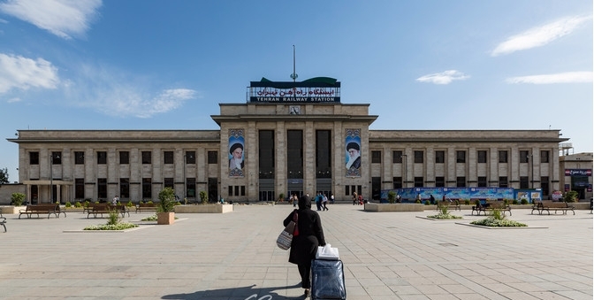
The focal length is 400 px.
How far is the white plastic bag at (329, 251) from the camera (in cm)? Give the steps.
Opposite edges: (315, 255), (339, 257)
Physical size ≈ 38.5 cm
Size in pixels = √((339 − 315)² + (257 − 255)²) = 24 px
Depth = focal length × physical size / size in pixels = 400 × 38.5 / 24 = 641.7 cm
